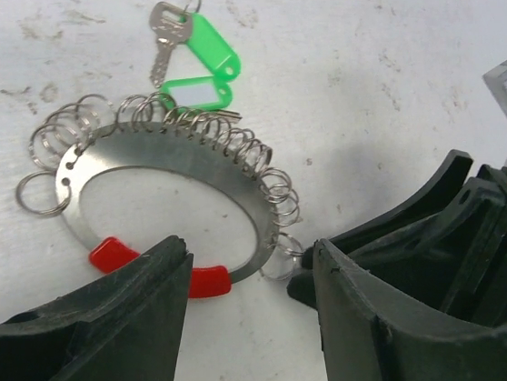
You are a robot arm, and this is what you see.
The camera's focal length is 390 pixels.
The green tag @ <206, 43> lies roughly 154 millimetres from the fingertips.
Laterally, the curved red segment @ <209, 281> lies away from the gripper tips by 26 millimetres to the left.
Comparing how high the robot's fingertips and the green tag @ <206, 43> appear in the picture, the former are lower.
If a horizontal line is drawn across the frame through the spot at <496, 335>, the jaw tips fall above it.
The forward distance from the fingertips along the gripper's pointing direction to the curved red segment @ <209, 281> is 26 millimetres.
